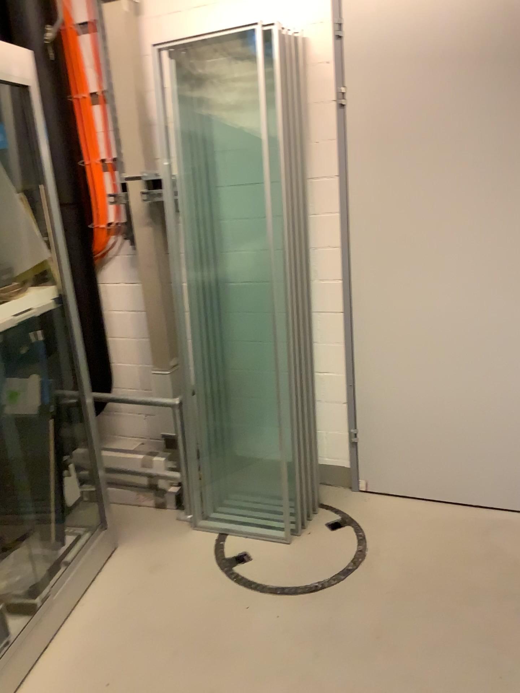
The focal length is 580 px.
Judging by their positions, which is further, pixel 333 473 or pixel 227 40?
pixel 333 473

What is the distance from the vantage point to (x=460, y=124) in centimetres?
218

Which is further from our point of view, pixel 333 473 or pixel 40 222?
pixel 333 473

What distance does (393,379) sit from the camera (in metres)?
2.58

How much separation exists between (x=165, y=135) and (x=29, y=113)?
65 centimetres

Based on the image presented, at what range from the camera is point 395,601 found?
2.06 metres

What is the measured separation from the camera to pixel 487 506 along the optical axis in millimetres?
2570

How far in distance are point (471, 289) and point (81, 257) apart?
1871 millimetres

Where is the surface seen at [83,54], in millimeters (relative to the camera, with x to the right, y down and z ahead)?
(-814, -1326, 2686)

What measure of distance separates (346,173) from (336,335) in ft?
2.37

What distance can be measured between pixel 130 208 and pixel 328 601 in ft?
6.08

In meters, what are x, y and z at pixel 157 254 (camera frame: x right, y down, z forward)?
(-0.46, -0.39, 2.64)

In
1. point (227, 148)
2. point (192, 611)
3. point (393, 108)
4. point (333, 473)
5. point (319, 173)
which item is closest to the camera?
point (192, 611)

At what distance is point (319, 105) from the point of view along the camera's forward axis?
2.37 metres

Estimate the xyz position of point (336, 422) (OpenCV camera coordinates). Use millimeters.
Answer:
(369, 400, 2768)

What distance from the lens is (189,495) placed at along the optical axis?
104 inches

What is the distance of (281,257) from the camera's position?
95.7 inches

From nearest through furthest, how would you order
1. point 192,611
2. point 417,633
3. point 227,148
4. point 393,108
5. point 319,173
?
1. point 417,633
2. point 192,611
3. point 393,108
4. point 319,173
5. point 227,148

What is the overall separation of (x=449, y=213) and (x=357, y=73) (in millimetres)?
662

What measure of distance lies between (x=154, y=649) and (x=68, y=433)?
58.8 inches

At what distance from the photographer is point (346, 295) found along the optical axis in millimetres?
2568

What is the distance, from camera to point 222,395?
9.78 ft

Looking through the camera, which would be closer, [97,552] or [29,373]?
[29,373]
